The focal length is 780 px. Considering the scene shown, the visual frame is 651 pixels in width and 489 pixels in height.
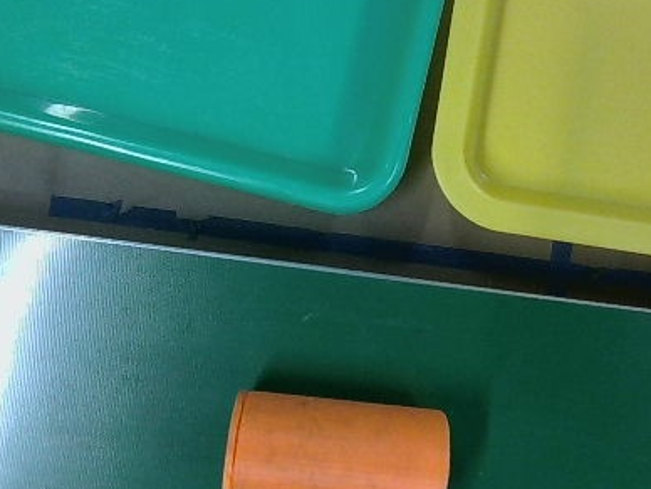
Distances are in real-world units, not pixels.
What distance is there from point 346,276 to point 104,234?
0.436ft

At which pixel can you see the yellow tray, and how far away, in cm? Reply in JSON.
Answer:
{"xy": [507, 195], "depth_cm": 35.9}

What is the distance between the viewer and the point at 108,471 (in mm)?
314

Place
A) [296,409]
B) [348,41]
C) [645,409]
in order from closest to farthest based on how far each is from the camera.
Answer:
[296,409] → [645,409] → [348,41]

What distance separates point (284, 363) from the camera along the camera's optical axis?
31.5cm

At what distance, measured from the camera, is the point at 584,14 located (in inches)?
14.67

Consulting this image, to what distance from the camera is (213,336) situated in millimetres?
314

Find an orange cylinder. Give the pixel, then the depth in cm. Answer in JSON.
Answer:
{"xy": [336, 459], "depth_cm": 28.1}

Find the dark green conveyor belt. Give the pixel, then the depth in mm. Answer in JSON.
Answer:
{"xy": [591, 373], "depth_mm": 312}

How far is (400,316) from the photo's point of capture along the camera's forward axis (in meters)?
0.313

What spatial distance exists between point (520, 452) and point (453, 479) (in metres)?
0.030

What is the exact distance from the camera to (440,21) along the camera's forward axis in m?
0.363

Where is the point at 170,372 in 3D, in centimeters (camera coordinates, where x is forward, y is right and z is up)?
(31.4, -6.2, -5.1)

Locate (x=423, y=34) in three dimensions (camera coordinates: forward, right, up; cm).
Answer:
(34.5, 4.3, 9.2)

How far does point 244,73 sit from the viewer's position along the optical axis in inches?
14.71

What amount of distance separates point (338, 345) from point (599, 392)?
0.358 feet

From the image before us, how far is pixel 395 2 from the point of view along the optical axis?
36.6 cm

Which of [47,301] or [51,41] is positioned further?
[51,41]

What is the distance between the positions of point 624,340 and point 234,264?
16.1cm

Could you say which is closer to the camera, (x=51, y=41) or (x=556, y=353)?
(x=556, y=353)
